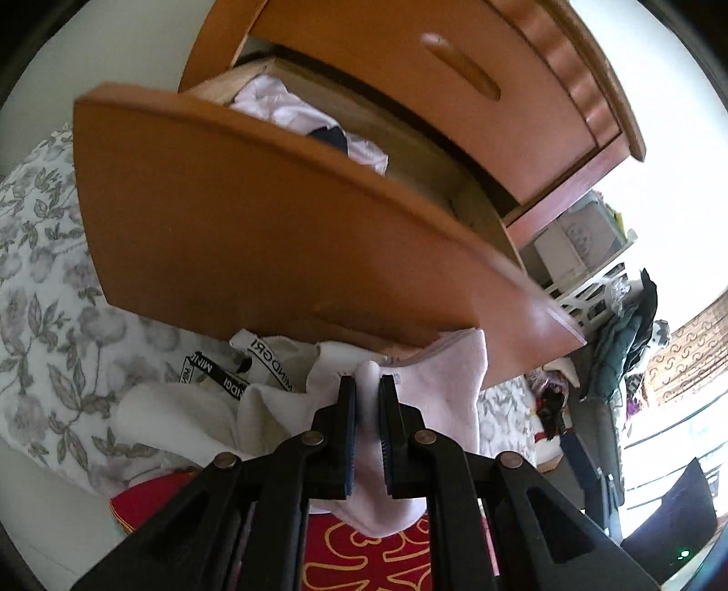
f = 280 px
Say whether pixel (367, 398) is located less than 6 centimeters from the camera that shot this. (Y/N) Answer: N.
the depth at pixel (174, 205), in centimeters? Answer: 8.2
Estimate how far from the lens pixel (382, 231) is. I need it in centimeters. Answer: 10.2
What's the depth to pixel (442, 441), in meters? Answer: 0.075
